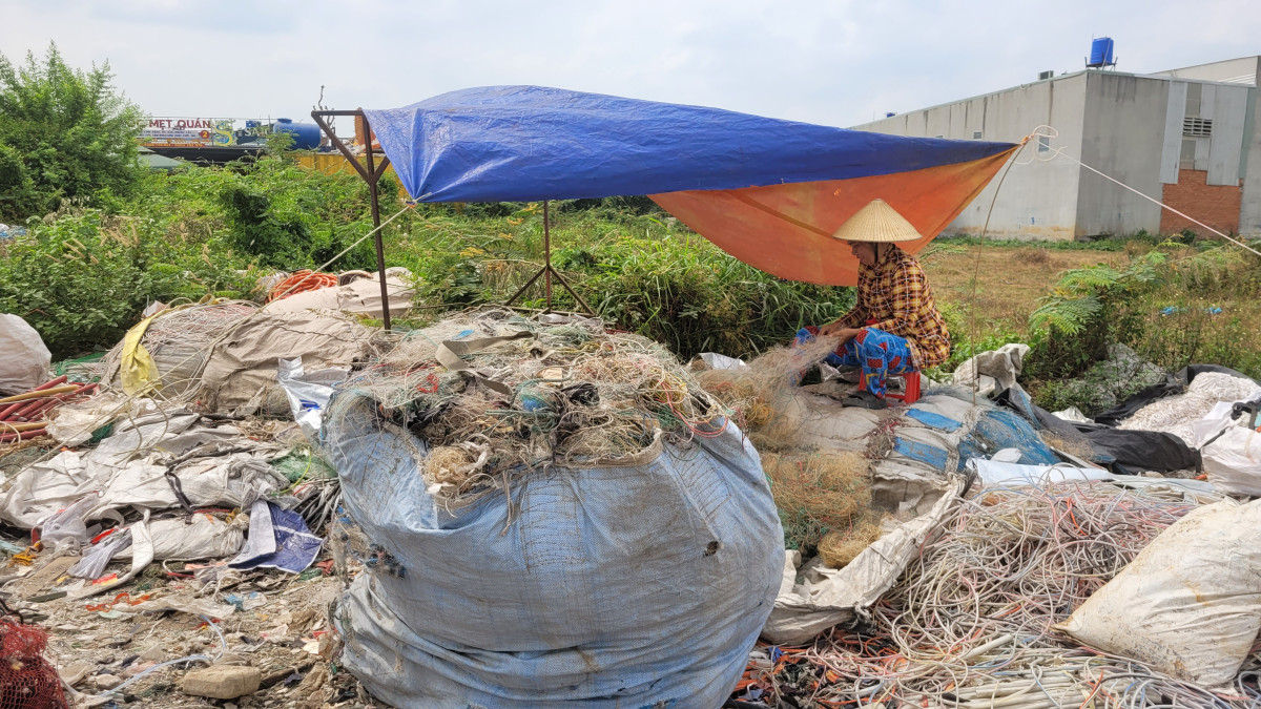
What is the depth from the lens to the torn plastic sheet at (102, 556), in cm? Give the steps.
Edge pixels: (125, 528), (78, 577)
Actual size parallel to the image plane ~ 30.1 cm
Apparent size = sqrt((125 - 78)**2 + (577 - 528)**2) = 68 px
Focal length ~ 780 px
Distance = focal length * actual size / apparent size = 780 * 30.1 / 68 = 345.3 cm
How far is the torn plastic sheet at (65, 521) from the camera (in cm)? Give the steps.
Edge pixels: (39, 537), (98, 503)
Actual size parallel to the image plane ~ 32.1 cm
Apparent size = sqrt((98 - 39)**2 + (537 - 503)**2) = 68 px
Distance = focal length * actual size / apparent size = 780 * 32.1 / 68 = 368.2 cm
